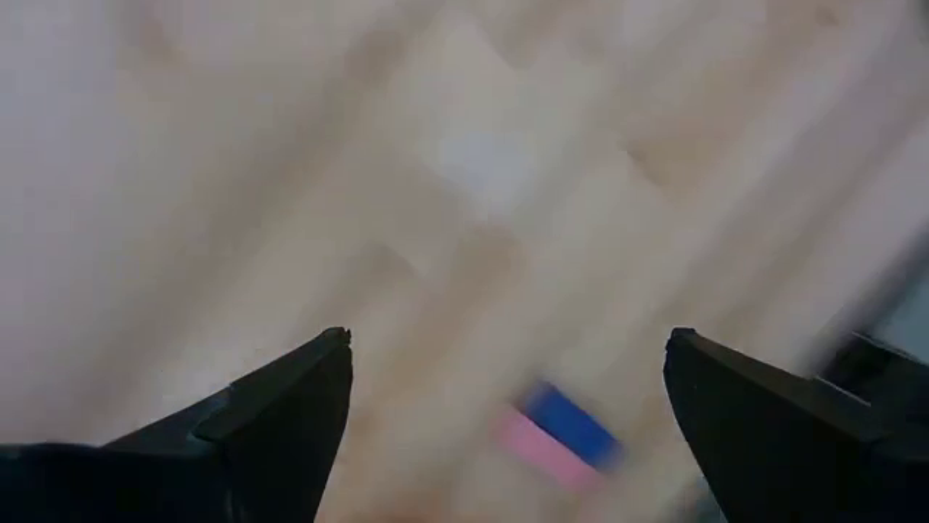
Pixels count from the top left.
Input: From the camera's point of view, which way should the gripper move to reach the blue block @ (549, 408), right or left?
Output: right
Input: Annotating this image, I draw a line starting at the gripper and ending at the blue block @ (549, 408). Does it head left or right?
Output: right
